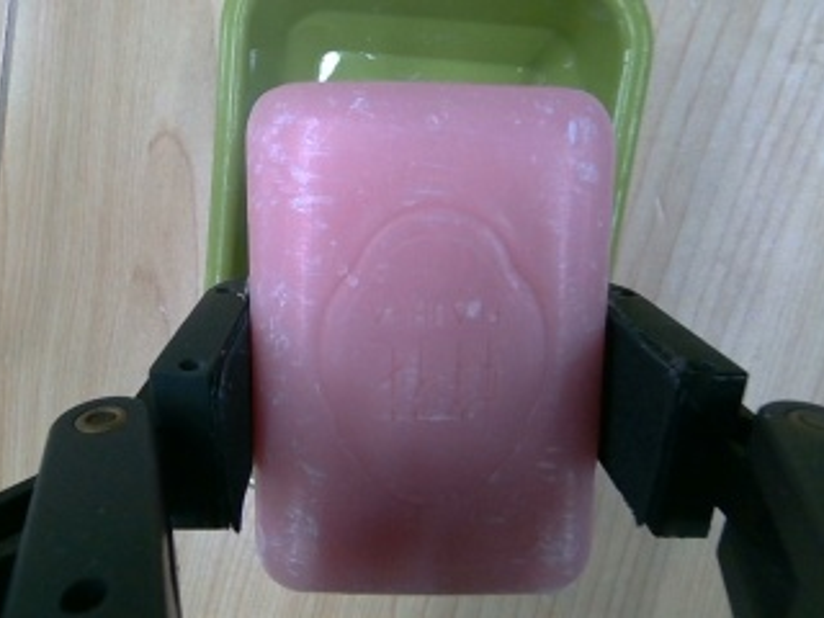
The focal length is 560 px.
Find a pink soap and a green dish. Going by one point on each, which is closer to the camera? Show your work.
Pink soap: pixel (431, 186), depth ≈ 7.0 cm
Green dish: pixel (575, 45), depth ≈ 12.2 cm
Compare the depths: 7.0 < 12.2
Answer: pink soap
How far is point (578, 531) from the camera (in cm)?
7.9
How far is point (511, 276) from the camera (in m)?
0.071
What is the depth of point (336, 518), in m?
0.078
